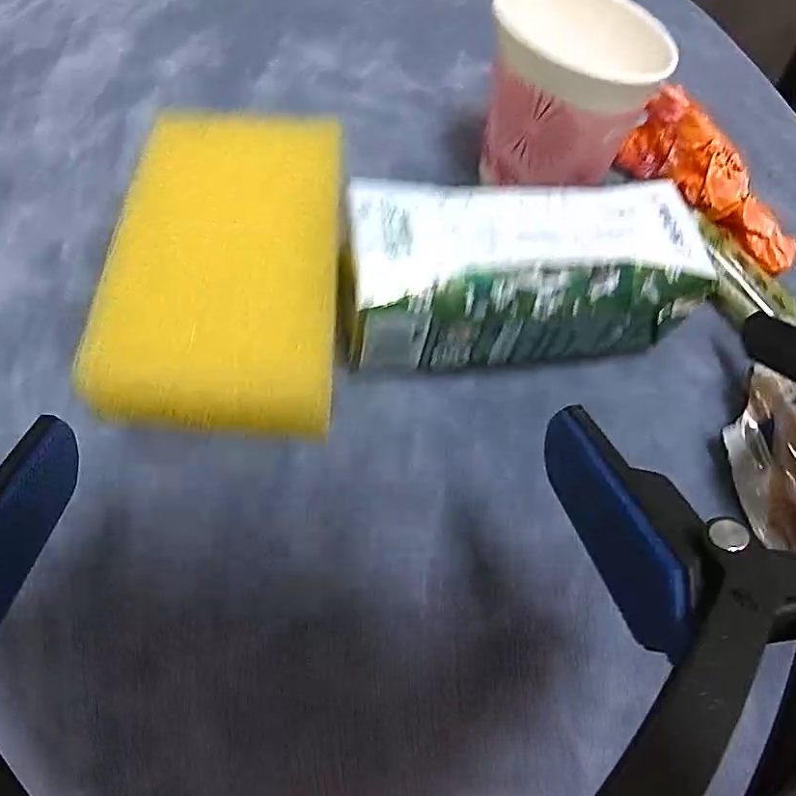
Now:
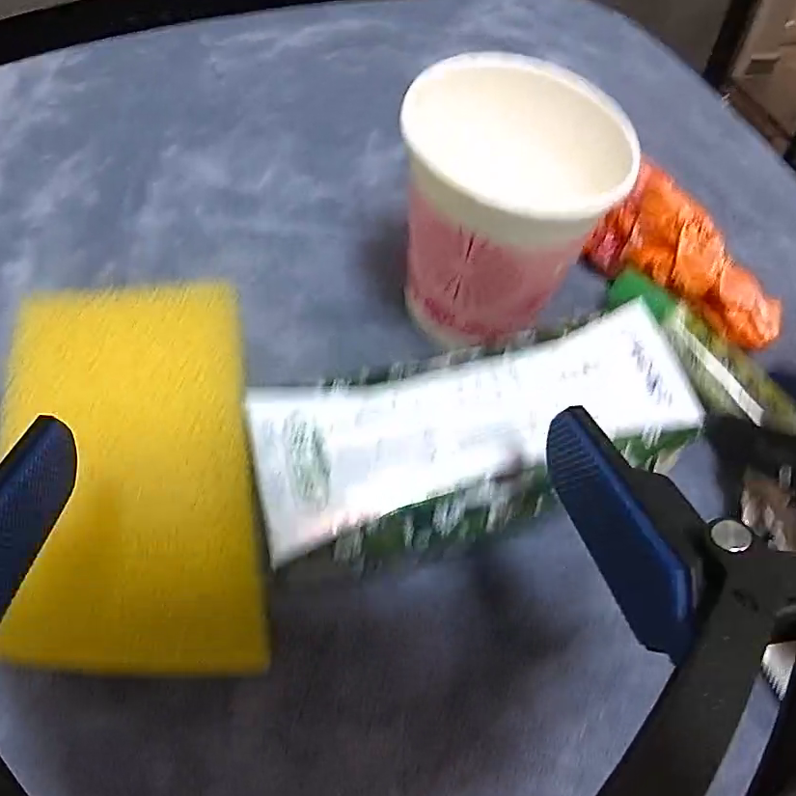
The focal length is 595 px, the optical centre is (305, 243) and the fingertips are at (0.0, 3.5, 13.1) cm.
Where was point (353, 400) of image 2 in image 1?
[437, 194]
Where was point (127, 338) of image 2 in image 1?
[248, 145]
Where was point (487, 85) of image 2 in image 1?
out of view
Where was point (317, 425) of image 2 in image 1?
[406, 206]
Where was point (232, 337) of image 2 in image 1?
[336, 158]
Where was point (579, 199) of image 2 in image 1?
[628, 74]
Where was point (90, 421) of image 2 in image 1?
[205, 200]
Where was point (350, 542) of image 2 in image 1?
[422, 299]
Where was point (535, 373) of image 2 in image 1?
[581, 206]
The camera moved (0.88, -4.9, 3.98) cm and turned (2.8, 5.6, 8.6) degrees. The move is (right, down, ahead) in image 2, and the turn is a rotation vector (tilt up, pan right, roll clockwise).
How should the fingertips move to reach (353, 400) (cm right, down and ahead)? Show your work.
In image 1: (437, 194)
Lens distortion: small
Corrected for the turn = (437, 194) rotated by (-2.8, -5.6, -8.6) degrees = (371, 209)
Shift in y = 209 - 400 = -191 px
Pixels from centre = 209 - 243 = -34 px
Depth = (focal length * move down - pixels from centre * move ahead) / shift = (595 * (-4.9) - (-34) * 3.98) / (-191) = (-2915.5 - (-135.32)) / (-191) = -2780.18 / (-191) = 14.6 cm
Right of the camera = (x - centre x) * depth / focal length = (353 - 305) * 14.6 / 595 = 1.2 cm
Down from the camera = (y - centre y) * depth / focal length = (400 - 243) * 14.6 / 595 = 3.9 cm
From the fingertips = (right, down, depth) - fingertips = (1.2, 3.9, 14.6) - (0.0, 3.5, 13.1) = (1.2, 0.4, 1.5) cm
Would the fingertips close on that exact spot? maybe
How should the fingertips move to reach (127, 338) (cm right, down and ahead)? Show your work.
In image 1: (248, 145)
Lens distortion: small
Corrected for the turn = (248, 145) rotated by (-2.8, -5.6, -8.6) degrees = (177, 187)
Shift in y = 187 - 338 = -151 px
Pixels from centre = 187 - 243 = -56 px
Depth = (focal length * move down - pixels from centre * move ahead) / shift = (595 * (-4.9) - (-56) * 3.98) / (-151) = (-2915.5 - (-222.88)) / (-151) = -2692.62 / (-151) = 17.8 cm
Right of the camera ~ -5.6 cm
Down from the camera ~ 3.0 cm
From the fingertips = (right, down, depth) - fingertips = (-5.6, 3.0, 17.8) - (0.0, 3.5, 13.1) = (-5.6, -0.5, 4.7) cm
Would the fingertips close on that exact spot? no
